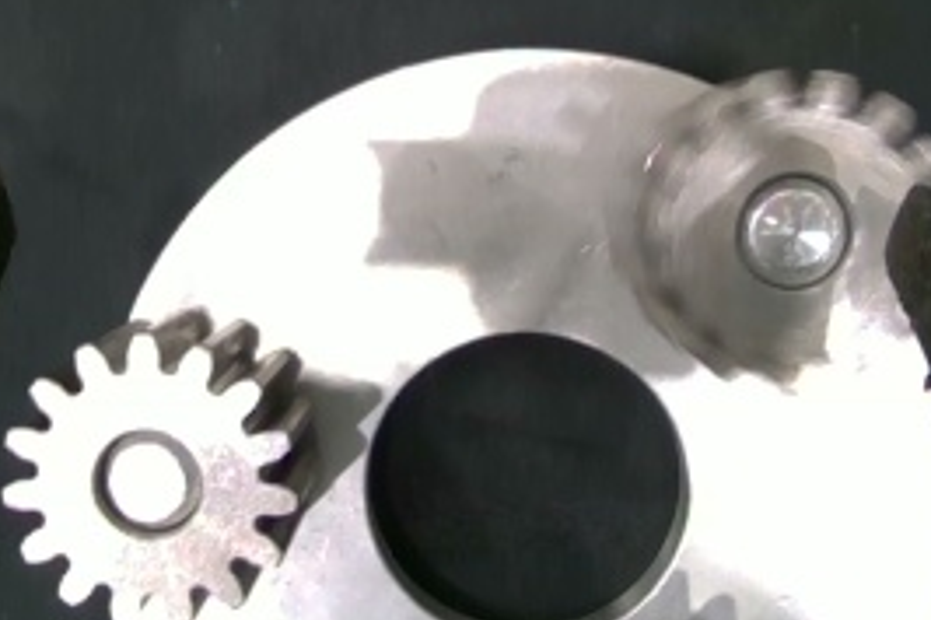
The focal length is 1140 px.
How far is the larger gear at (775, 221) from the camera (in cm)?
15.7
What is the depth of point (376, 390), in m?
0.178
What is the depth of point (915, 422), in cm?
17.2
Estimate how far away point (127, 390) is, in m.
0.156
